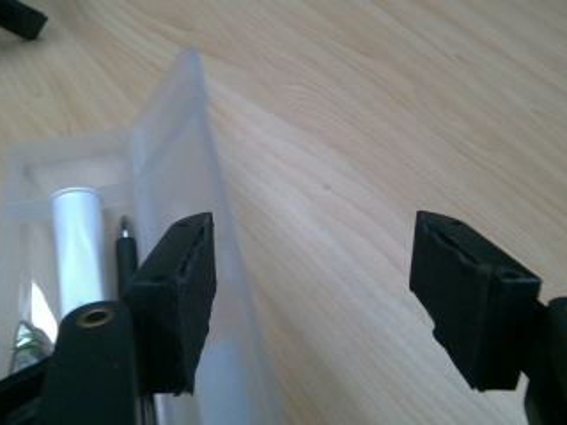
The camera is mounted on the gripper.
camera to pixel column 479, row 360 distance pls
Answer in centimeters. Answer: About 7.3 cm from the camera.
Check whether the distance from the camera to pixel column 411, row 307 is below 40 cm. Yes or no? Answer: Yes
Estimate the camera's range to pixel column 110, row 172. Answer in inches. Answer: It's about 9.5 in away.
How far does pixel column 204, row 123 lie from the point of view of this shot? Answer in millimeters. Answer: Depth: 175 mm.
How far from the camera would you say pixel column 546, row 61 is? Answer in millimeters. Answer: It's roughly 333 mm from the lens.
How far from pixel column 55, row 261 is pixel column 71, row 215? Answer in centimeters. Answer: About 2.9 cm.
